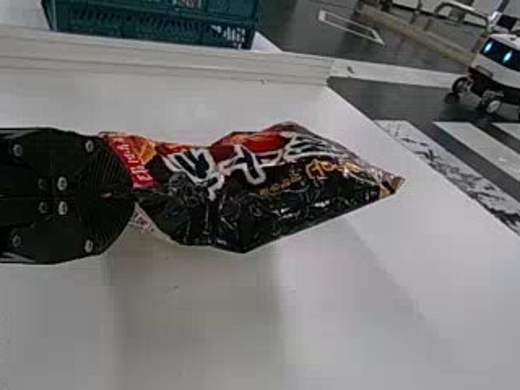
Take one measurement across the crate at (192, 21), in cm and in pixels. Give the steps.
Actual span ≈ 29.1 cm
Edge pixels: (49, 24), (255, 24)
Apparent span = 255 − 49 = 206 px
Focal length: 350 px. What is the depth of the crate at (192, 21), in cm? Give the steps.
Distance from the camera = focal length × actual span / apparent span = 350 × 29.1 / 206 = 49.4 cm
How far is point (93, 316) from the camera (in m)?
0.203
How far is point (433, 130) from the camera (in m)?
2.860
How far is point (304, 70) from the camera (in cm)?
59.9
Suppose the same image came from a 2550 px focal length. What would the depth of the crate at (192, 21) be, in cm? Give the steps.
Distance from the camera = focal length × actual span / apparent span = 2550 × 29.1 / 206 = 360.2 cm
